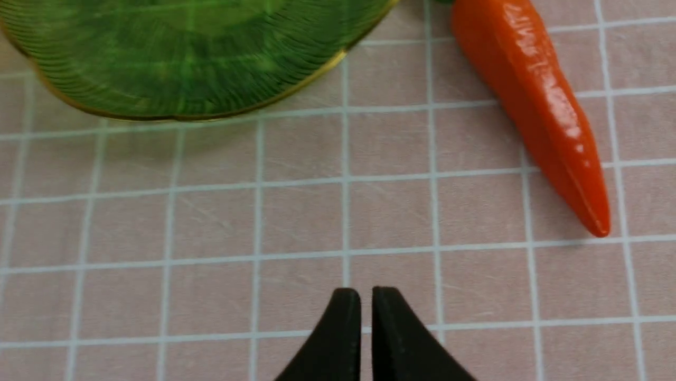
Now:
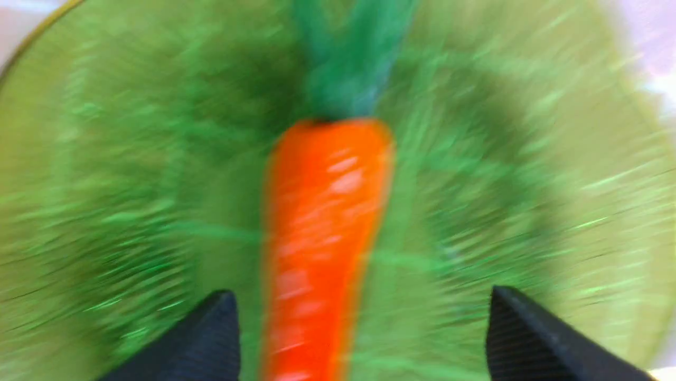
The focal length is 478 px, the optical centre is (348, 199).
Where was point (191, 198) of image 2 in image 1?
out of view
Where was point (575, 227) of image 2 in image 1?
out of view
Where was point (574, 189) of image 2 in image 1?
out of view
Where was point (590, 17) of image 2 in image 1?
out of view
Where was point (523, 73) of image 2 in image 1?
out of view
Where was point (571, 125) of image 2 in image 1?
out of view
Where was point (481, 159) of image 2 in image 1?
out of view
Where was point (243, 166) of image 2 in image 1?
out of view
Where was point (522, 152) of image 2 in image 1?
out of view
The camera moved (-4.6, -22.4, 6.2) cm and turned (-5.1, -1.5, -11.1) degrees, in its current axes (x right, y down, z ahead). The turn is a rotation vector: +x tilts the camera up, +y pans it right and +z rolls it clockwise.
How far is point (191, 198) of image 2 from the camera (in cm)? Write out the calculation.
Match in image 1: out of view, so can't triangulate
Estimated depth: about 19.9 cm
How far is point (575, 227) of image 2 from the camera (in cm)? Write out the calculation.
Match in image 1: out of view, so can't triangulate
Estimated depth: about 18.7 cm
